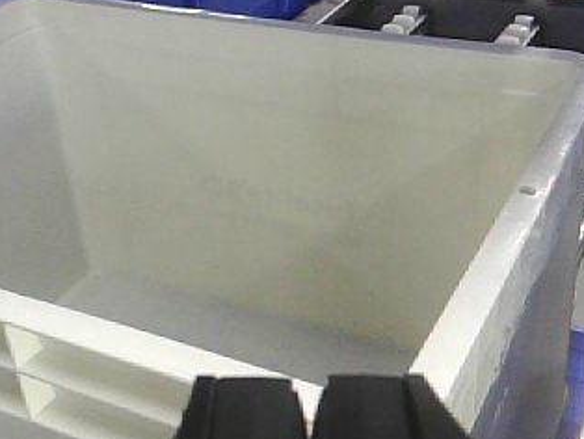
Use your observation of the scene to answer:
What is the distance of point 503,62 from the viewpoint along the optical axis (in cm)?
47.5

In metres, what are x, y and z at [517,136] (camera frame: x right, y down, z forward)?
(0.121, -0.044, 0.490)

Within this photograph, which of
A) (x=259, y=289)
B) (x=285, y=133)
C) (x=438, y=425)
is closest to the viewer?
(x=438, y=425)

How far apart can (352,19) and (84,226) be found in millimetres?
588

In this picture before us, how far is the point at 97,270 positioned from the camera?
2.243 feet

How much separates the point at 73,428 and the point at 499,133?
0.277 meters

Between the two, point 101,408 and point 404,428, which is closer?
point 404,428

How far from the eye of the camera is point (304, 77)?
21.07 inches

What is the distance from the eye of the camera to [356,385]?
11.1cm

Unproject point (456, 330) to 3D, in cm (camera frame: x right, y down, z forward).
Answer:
(5.3, 3.5, 29.4)

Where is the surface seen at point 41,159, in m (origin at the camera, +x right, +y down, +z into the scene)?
(-0.168, -0.041, 0.622)

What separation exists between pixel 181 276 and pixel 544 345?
28.6cm

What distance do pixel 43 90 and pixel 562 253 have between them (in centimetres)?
35.4

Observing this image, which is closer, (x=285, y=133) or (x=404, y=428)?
(x=404, y=428)

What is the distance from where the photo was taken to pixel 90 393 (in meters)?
0.311

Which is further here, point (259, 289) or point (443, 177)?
point (259, 289)

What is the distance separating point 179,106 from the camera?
23.25 inches

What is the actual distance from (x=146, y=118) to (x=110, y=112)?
0.029 m

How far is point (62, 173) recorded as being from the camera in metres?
0.641

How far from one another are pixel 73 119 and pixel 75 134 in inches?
0.43

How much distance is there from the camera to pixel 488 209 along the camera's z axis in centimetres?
52.1

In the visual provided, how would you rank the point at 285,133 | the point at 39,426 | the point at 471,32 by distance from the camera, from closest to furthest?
the point at 39,426
the point at 285,133
the point at 471,32

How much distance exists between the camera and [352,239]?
1.900ft
